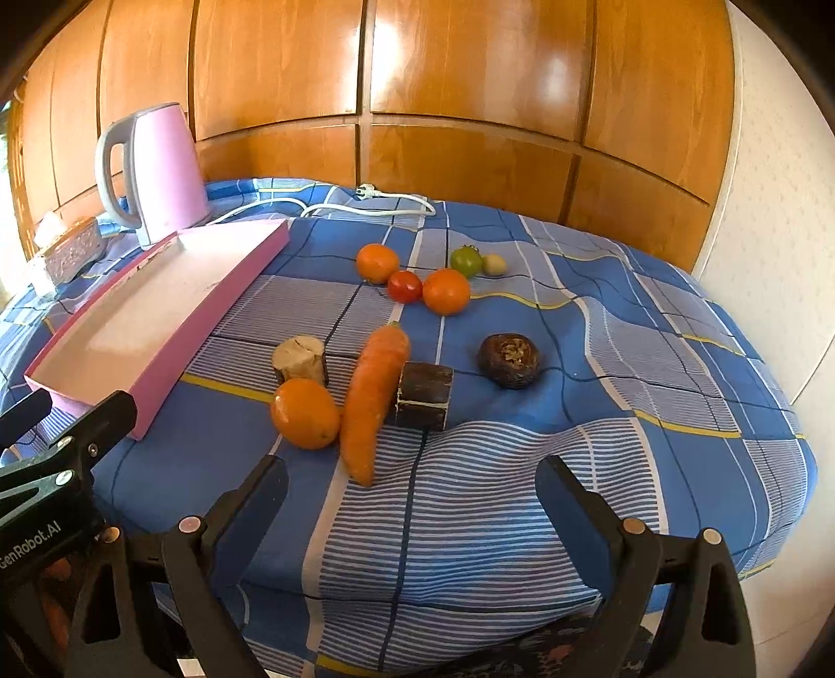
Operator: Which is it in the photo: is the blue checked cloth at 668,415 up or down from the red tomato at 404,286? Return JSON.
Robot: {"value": "down"}
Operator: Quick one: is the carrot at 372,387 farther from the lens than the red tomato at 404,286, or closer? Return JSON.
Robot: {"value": "closer"}
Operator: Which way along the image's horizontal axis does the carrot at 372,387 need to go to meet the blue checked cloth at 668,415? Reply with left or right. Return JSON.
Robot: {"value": "right"}
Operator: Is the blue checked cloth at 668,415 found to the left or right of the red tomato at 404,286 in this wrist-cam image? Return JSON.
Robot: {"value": "right"}
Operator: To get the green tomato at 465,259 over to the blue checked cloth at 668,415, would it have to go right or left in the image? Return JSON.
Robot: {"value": "right"}
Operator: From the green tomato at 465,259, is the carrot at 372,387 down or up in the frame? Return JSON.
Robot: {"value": "down"}
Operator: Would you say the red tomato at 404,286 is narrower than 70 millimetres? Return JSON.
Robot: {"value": true}
